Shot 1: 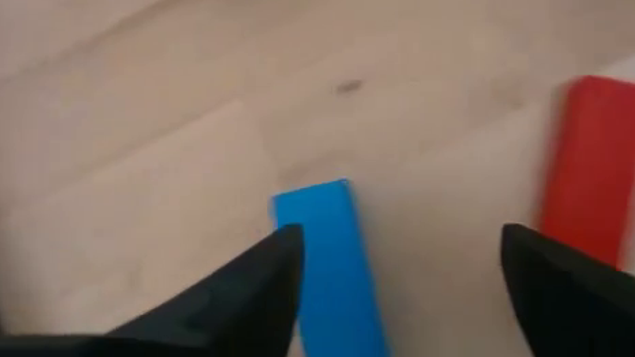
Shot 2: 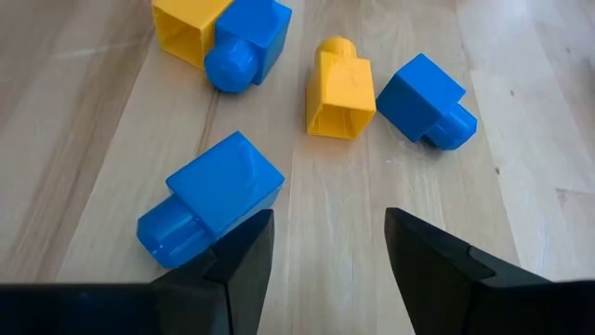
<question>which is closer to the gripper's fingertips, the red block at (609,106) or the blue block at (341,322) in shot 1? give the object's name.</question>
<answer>blue block</answer>
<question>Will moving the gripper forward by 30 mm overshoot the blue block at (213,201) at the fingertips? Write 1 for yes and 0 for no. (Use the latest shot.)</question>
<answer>1</answer>
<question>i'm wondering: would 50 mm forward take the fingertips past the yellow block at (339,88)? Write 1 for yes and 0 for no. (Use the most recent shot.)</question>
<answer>0</answer>
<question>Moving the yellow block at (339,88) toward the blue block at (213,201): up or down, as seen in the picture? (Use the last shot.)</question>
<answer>down</answer>
